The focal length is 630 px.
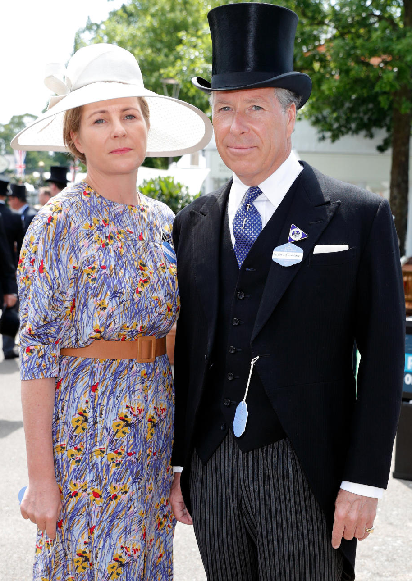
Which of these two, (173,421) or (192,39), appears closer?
(173,421)

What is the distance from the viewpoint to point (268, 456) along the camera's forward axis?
5.97 feet

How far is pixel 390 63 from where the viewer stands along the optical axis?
11.2 meters

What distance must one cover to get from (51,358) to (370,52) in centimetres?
1082

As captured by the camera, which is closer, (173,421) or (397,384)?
(397,384)

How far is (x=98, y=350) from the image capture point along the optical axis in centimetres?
200

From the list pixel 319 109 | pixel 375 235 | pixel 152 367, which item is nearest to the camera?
pixel 375 235

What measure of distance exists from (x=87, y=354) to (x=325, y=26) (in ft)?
38.7

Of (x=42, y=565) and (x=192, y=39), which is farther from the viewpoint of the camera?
(x=192, y=39)

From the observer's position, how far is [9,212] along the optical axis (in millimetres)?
8770

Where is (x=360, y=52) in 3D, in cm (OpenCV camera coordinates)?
(277, -427, 1136)

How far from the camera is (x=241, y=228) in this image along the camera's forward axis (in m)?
1.92

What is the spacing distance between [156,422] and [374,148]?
1544 centimetres

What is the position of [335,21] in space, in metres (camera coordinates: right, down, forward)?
(2.41, -5.02, 11.81)

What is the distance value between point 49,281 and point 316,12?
11462 mm

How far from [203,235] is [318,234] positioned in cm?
40

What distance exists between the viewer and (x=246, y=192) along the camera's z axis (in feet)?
6.39

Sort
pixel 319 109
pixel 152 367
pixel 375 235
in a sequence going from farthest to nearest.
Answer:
pixel 319 109
pixel 152 367
pixel 375 235

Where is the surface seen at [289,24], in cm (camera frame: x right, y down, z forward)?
(25, -81, 193)

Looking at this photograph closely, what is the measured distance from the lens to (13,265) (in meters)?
7.85

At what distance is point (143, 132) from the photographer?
2.11 metres

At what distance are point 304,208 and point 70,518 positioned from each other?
121 centimetres

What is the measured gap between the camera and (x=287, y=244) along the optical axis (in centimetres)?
181
